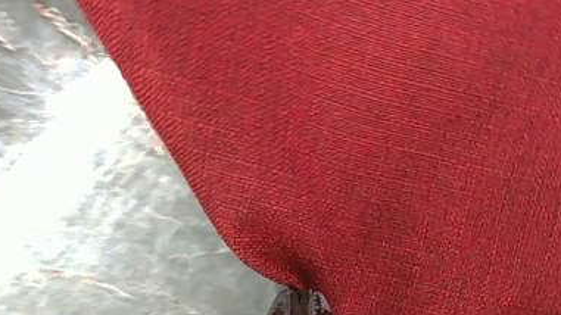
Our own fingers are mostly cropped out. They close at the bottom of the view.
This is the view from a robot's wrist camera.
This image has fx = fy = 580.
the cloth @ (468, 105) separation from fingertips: 7cm.
